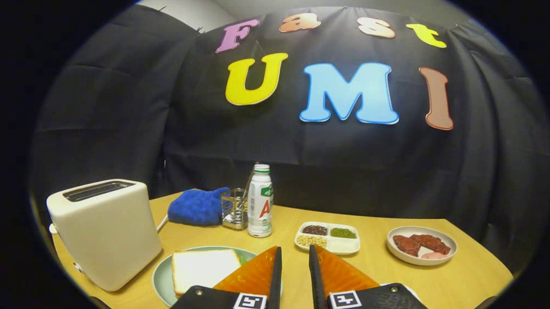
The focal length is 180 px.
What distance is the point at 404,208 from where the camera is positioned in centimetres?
47.5

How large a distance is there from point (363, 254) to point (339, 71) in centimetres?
69.5

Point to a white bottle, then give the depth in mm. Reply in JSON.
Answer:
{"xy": [259, 207], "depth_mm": 398}

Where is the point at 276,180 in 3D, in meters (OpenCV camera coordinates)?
(0.006, 0.110, 0.656)

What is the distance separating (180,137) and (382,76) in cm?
102.0

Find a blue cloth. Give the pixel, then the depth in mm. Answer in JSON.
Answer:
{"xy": [196, 206], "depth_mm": 438}

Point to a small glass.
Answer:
(235, 209)

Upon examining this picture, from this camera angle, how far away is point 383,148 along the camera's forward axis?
0.51 meters

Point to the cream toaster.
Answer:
(108, 230)

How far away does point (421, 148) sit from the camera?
464 mm

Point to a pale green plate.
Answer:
(161, 279)

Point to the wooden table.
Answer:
(467,285)

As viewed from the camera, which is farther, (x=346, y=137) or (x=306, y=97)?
(x=306, y=97)

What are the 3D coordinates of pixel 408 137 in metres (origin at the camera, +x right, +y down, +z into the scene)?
(0.452, -0.080, 0.481)

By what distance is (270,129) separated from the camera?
27.04 inches

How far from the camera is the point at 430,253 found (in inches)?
8.32

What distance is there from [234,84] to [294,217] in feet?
2.37

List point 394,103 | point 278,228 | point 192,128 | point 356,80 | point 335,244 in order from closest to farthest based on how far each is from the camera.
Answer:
point 335,244, point 278,228, point 394,103, point 356,80, point 192,128

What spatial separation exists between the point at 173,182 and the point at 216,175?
0.35m

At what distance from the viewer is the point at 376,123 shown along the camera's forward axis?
1.718 ft

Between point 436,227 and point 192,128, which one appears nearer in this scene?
point 436,227

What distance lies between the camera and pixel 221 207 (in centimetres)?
45.2

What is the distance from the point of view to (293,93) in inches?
26.13
